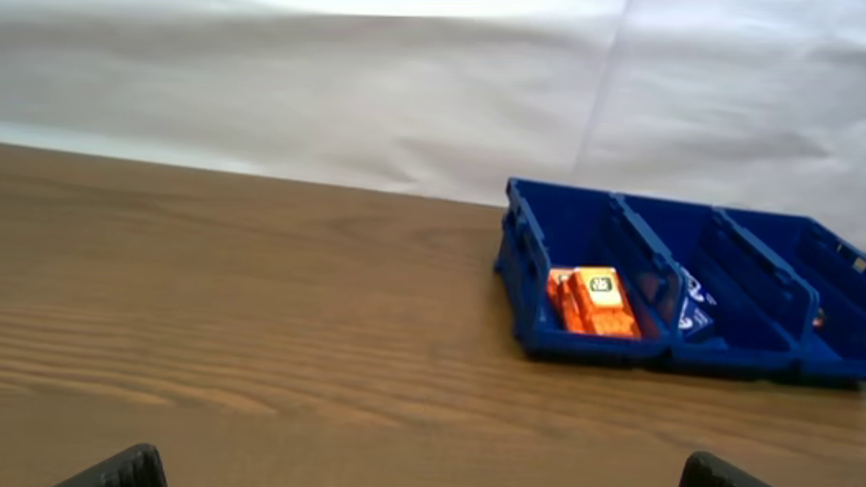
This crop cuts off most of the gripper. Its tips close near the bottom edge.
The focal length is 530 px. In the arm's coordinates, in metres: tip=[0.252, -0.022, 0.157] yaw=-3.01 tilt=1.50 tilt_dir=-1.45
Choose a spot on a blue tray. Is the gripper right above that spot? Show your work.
Blue tray: pixel (781, 273)
Spot straight below the gripper: below the picture
Offset right in the picture ≈ 0.272 m
Offset up in the picture ≈ 0.297 m
Picture right, in the arm's axes = (cos(yaw), sin(yaw)) = (cos(-3.01), sin(-3.01)) = (-0.991, -0.131)
Picture up, in the arm's axes = (-sin(yaw), cos(yaw)) = (0.131, -0.991)
Move = offset right × picture right + offset up × picture up = 0.272 × (-0.991, -0.131) + 0.297 × (0.131, -0.991) = (-0.231, -0.330) m
Target = tip + move = (0.252, -0.022) + (-0.231, -0.330) = (0.021, -0.352) m
Distance to move = √((-0.231)² + (-0.330)²) = 0.403 m
Lined up (within 0.02 m)? 0.403 ≥ 0.02, so no
